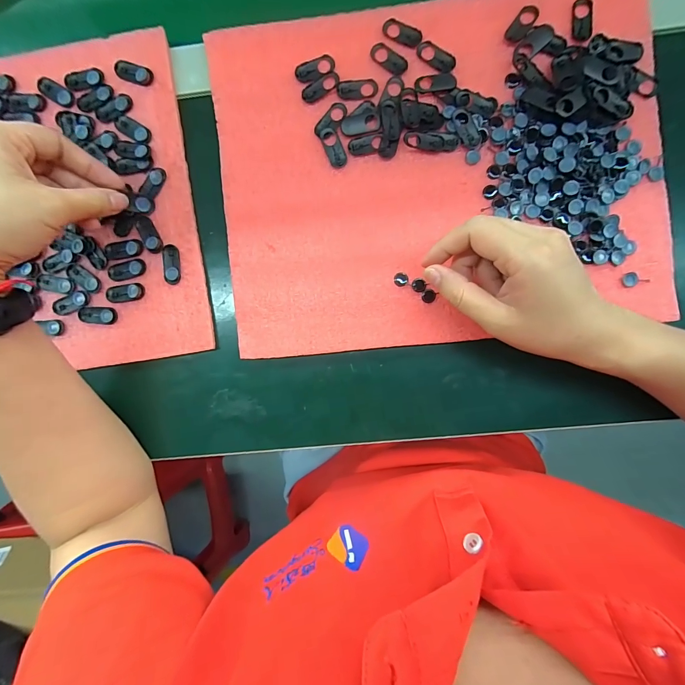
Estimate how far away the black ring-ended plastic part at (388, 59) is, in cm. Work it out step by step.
Endpoints: (371, 47), (405, 71)
Actual span ≈ 3.2 cm
Apparent span = √((405 − 371)² + (71 − 47)²) = 42 px
Focal length ≈ 350 px
Depth = focal length × actual span / apparent span = 350 × 3.2 / 42 = 26.7 cm
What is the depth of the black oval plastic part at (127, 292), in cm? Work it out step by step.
Endpoints: (106, 296), (144, 290)
Actual span ≈ 3.2 cm
Apparent span = √((144 − 106)² + (296 − 290)²) = 38 px
Depth = focal length × actual span / apparent span = 350 × 3.2 / 38 = 29.5 cm
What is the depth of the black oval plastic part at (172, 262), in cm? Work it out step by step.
Endpoints: (169, 244), (173, 285)
Actual span ≈ 3.3 cm
Apparent span = √((173 − 169)² + (285 − 244)²) = 41 px
Depth = focal length × actual span / apparent span = 350 × 3.3 / 41 = 28.2 cm
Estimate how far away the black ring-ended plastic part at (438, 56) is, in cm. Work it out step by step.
Endpoints: (417, 46), (454, 68)
Actual span ≈ 3.3 cm
Apparent span = √((454 − 417)² + (68 − 46)²) = 43 px
Depth = focal length × actual span / apparent span = 350 × 3.3 / 43 = 26.9 cm
